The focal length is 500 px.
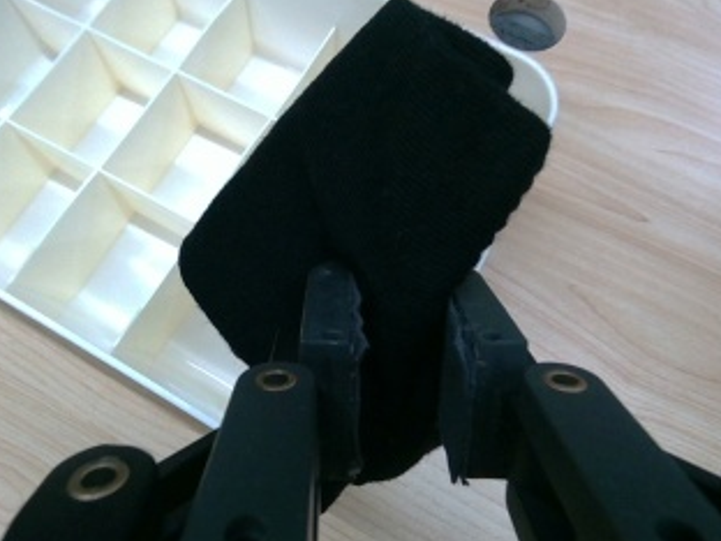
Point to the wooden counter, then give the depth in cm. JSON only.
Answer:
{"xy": [692, 248], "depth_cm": 28.4}

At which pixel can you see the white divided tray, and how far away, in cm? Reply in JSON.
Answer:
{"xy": [31, 142], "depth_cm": 25.0}

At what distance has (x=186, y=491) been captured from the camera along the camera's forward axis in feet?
0.215

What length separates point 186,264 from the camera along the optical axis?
0.373ft

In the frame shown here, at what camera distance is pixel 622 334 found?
268mm

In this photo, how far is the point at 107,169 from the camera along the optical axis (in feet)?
0.774

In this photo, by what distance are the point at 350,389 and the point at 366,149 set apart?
4.4cm

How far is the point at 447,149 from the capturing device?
3.56 inches

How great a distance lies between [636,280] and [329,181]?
0.239m

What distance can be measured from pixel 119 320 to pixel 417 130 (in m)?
0.219

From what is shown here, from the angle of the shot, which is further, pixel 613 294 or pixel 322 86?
pixel 613 294

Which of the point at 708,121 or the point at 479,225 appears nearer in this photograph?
the point at 479,225

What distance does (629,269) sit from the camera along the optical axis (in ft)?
0.914

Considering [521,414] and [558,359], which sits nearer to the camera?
[521,414]

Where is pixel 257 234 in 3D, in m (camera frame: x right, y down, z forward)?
(-0.022, -0.008, 0.107)

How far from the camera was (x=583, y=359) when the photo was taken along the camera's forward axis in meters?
0.262

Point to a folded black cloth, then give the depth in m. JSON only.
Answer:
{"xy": [377, 223], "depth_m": 0.094}

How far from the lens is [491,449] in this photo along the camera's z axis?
0.259ft

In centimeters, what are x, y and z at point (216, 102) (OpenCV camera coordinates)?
(-7.5, -8.7, 25.6)
